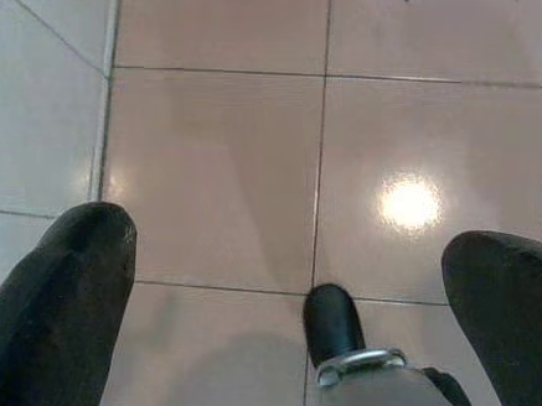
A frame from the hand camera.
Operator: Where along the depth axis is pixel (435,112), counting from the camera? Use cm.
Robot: 65.1 centimeters
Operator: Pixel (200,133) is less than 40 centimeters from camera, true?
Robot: no
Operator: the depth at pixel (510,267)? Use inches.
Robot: 3.3 inches
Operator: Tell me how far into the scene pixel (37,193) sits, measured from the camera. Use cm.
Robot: 51.7 centimeters
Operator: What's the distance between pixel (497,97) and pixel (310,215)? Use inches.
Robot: 11.2 inches
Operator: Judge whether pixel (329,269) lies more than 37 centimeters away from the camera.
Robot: yes
